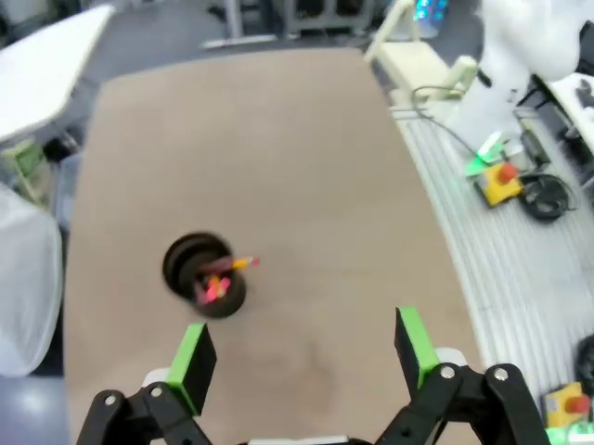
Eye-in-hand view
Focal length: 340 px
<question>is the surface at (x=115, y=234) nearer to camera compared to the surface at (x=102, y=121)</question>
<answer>Yes.</answer>
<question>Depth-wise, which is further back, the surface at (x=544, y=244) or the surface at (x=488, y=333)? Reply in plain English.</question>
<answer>Of the surface at (x=544, y=244) and the surface at (x=488, y=333), the more distant from the viewpoint is the surface at (x=544, y=244).</answer>
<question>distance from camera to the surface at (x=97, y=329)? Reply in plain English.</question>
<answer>The surface at (x=97, y=329) has a depth from the camera of 0.411 m.</answer>
